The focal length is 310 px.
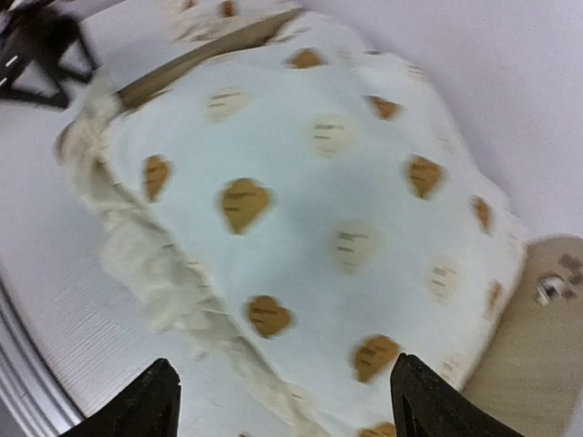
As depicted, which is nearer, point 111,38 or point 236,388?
point 236,388

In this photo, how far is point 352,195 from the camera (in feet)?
0.730

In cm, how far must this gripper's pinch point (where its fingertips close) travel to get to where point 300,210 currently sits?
13.4

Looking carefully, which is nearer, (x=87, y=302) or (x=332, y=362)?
(x=332, y=362)

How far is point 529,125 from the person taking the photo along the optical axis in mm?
406

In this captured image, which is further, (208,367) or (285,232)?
(208,367)

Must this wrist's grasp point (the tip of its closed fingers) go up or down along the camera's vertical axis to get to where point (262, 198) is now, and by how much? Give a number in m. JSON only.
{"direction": "up", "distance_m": 0.066}

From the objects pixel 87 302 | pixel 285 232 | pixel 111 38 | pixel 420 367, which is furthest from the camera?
pixel 111 38

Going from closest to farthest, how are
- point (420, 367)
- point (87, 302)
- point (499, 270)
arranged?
point (420, 367), point (499, 270), point (87, 302)

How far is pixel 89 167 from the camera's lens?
25.0cm

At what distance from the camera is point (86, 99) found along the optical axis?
0.254 meters

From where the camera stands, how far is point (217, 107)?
219 mm

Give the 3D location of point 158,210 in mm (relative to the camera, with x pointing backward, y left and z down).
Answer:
(-238, 102, -7)

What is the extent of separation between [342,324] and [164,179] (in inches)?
6.66

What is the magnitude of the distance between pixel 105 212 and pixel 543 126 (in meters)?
0.630

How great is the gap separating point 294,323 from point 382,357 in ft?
0.230

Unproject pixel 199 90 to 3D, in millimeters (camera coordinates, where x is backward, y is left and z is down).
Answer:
(-223, 67, -100)

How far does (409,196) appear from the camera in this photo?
9.21 inches

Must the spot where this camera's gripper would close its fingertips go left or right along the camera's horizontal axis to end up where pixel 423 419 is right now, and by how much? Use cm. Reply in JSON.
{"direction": "right", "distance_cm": 4.0}

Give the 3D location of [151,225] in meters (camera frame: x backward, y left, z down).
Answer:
(-0.247, 0.112, 0.005)

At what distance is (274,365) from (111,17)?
68.6 centimetres

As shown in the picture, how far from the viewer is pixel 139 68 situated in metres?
0.454

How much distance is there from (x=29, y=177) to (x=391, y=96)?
490 mm

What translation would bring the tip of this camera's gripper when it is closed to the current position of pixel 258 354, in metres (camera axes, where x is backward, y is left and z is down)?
(-0.133, 0.022, 0.054)

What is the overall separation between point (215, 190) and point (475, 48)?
0.489 m

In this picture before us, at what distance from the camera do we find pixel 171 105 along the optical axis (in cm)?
22.2

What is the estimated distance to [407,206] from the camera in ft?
0.762
